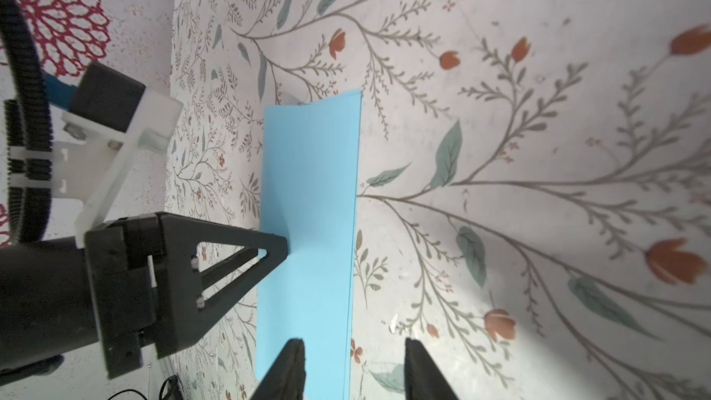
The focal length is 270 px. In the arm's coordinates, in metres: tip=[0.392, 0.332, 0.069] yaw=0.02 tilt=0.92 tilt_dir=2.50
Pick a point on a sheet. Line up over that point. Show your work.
Sheet: pixel (309, 216)
Where the gripper would land: (425, 317)
Gap right in the image ≈ -0.088 m
Gap up in the image ≈ 0.044 m
Image right, in the arm's axes = (cos(yaw), sin(yaw)) = (cos(0.02), sin(0.02)) = (1.000, 0.020)
Image up, in the arm's axes = (-sin(yaw), cos(yaw)) = (-0.020, 1.000)
Move = gap right × image right + gap up × image up = -0.088 × (1.000, 0.020) + 0.044 × (-0.020, 1.000) = (-0.089, 0.042) m
Goal = tip + move = (0.392, 0.332) + (-0.089, 0.042) = (0.303, 0.374) m
Length of the move = √((-0.089)² + 0.042²) = 0.098 m
Lined up to begin with (within 0.02 m)? 0.098 ≥ 0.02, so no
